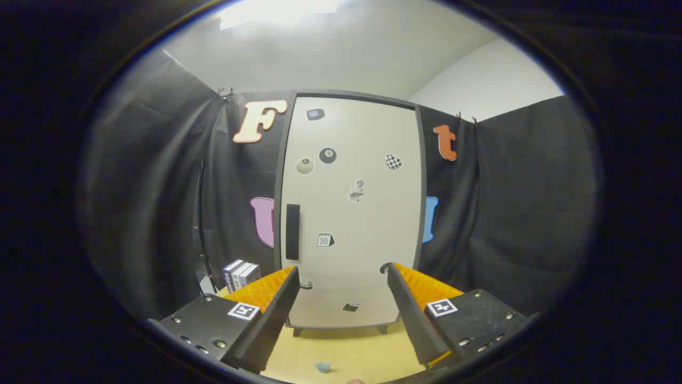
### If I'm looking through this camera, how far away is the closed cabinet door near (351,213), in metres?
That's 0.402 metres.

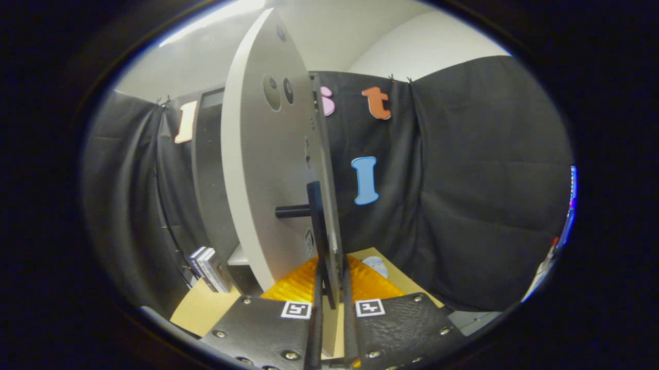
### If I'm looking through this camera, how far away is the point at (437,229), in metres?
That's 0.859 metres.

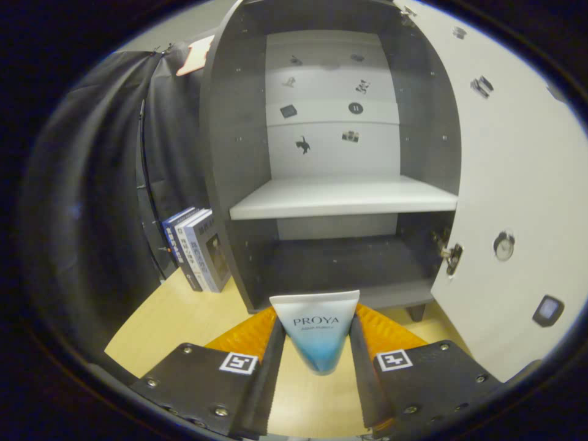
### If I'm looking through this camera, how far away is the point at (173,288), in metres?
That's 0.569 metres.

